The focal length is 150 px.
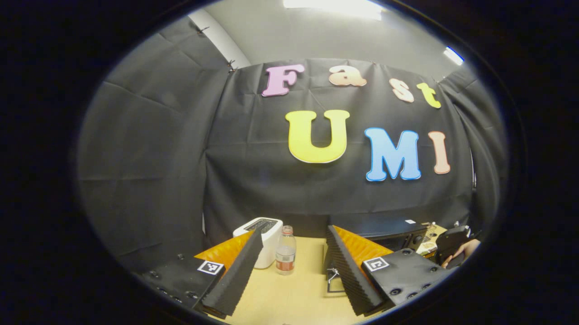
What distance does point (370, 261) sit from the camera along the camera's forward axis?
0.061 m

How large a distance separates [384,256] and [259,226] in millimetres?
507

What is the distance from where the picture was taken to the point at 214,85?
82.2 centimetres

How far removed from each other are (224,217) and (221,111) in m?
0.789

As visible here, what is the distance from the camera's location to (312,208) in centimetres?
69.8

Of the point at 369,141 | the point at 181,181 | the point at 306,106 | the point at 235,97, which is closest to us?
the point at 181,181

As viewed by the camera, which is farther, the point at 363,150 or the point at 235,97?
the point at 235,97

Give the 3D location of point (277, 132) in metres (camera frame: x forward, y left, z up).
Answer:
(0.788, 0.068, 0.212)

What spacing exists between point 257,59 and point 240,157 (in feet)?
8.501

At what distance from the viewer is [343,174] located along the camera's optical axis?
695 mm

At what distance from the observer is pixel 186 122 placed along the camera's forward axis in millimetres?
626

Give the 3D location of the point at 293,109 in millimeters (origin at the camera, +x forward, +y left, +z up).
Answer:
(800, -24, 377)

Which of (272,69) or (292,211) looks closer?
(292,211)

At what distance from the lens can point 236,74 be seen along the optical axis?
0.972 metres

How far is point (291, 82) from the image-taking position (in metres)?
0.851

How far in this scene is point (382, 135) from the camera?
0.675m

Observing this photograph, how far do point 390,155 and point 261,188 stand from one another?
0.736 meters

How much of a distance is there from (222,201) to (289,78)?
1.045 m

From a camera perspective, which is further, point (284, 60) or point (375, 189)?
point (284, 60)

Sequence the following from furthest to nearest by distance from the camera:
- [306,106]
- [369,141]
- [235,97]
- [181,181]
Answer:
[235,97] → [306,106] → [369,141] → [181,181]

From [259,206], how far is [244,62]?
8.967 feet

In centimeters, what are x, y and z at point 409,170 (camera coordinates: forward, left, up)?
(60.7, -67.3, -3.2)

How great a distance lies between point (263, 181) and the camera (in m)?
0.765
